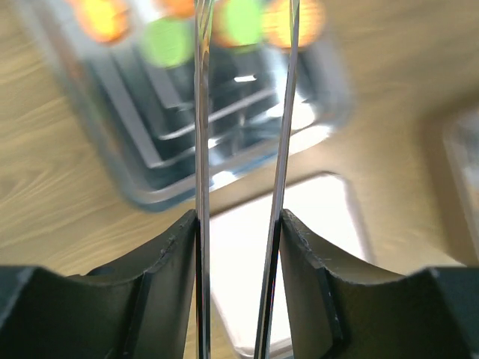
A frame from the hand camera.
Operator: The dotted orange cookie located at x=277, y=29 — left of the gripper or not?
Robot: no
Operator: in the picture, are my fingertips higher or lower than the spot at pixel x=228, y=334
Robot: higher
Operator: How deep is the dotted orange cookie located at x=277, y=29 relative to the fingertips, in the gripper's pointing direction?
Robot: 8.5 inches
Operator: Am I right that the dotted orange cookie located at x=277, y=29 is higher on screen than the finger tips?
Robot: yes
